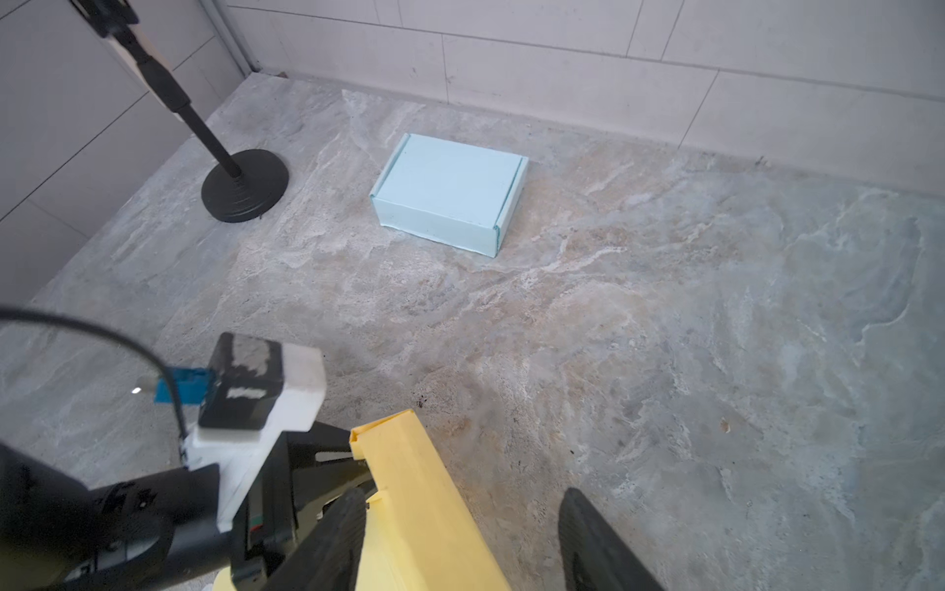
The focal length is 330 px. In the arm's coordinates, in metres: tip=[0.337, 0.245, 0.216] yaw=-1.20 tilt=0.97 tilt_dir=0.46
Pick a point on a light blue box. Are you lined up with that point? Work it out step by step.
Light blue box: at (448, 187)
Going straight down, the gripper lands at: (483, 510)
Offset right in the image ≈ -0.022 m
Offset up in the image ≈ 0.293 m
Image right, in the arm's axes = (cos(yaw), sin(yaw)) = (cos(-1.20), sin(-1.20)) = (0.362, -0.932)
Image up, in the arm's axes = (-sin(yaw), cos(yaw)) = (0.932, 0.362)
Move = offset right · image right + offset up · image up = -0.022 · (0.362, -0.932) + 0.293 · (0.932, 0.362) = (0.265, 0.127) m
Target = tip + move = (0.337, 0.245) + (0.265, 0.127) = (0.602, 0.372) m
Distance to move = √(0.265² + 0.127²) = 0.294 m
Lined up (within 0.02 m)? 0.294 ≥ 0.02, so no
